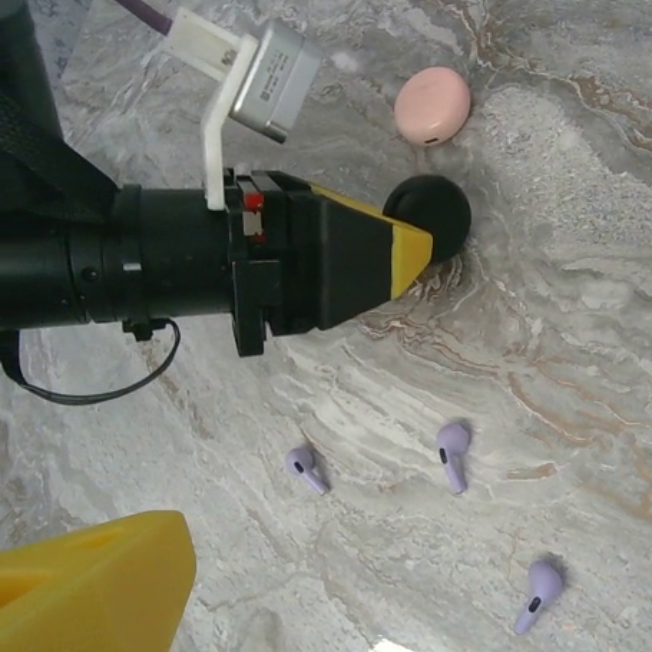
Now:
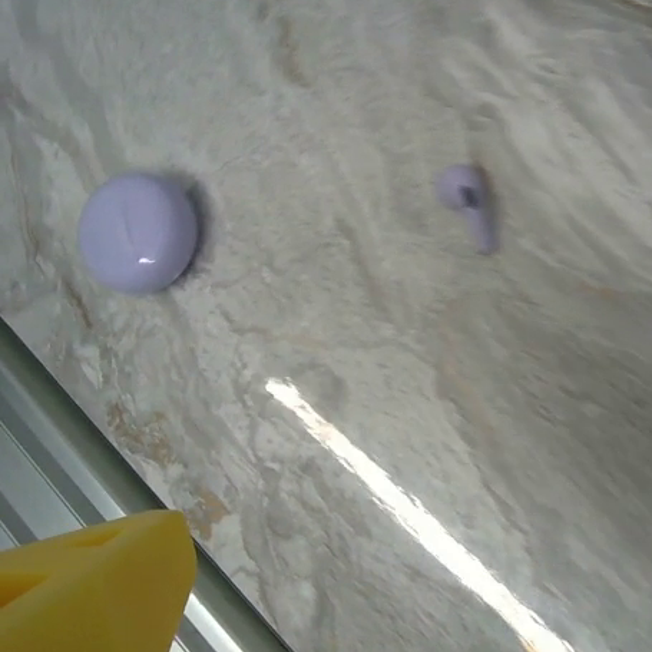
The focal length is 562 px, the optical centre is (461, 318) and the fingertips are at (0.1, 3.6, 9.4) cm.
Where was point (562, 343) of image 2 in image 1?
[384, 529]
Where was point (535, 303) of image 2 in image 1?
[360, 510]
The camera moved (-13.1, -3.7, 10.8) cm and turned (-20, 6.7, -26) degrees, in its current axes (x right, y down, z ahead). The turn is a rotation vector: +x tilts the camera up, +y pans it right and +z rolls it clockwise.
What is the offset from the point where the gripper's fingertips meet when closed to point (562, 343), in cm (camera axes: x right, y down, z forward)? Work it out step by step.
In image 1: (384, 529)
Lens distortion: small
With the camera's turn undone = (384, 529) rotated by (20, -6.7, 26) degrees = (283, 265)
Shift in x = 283 − 562 = -279 px
Pixels from centre = 283 − 461 = -178 px
Depth = (focal length × move right − pixels from centre × move ahead) / shift = (562 × (-13.1) − (-178) × 10.8) / (-279) = (-7362.2 − (-1922.4)) / (-279) = -5439.8 / (-279) = 19.5 cm
Right of the camera = (x − centre x) × depth / focal length = (562 − 461) × 19.5 / 562 = 3.5 cm
Down from the camera = (y − centre y) × depth / focal length = (343 − 318) × 19.5 / 562 = 0.9 cm
From the fingertips = (right, down, depth) − fingertips = (3.5, 0.9, 19.5) − (0.1, 3.6, 9.4) = (3.4, -2.7, 10.1) cm
Would closing now pinch that exact spot? no
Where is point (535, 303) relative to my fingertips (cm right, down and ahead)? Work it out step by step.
In image 1: (360, 510)
Lens distortion: small
With the camera's turn undone = (360, 510) rotated by (20, -6.7, 26) degrees = (267, 239)
Shift in x = 267 − 535 = -268 px
Pixels from centre = 267 − 461 = -194 px
Depth = (focal length × move right − pixels from centre × move ahead) / shift = (562 × (-13.1) − (-194) × 10.8) / (-268) = (-7362.2 − (-2095.2)) / (-268) = -5267 / (-268) = 19.7 cm
Right of the camera = (x − centre x) × depth / focal length = (535 − 461) × 19.7 / 562 = 2.6 cm
Down from the camera = (y − centre y) × depth / focal length = (303 − 318) × 19.7 / 562 = -0.5 cm
From the fingertips = (right, down, depth) − fingertips = (2.6, -0.5, 19.7) − (0.1, 3.6, 9.4) = (2.5, -4.1, 10.3) cm
Would closing now pinch that exact spot? no
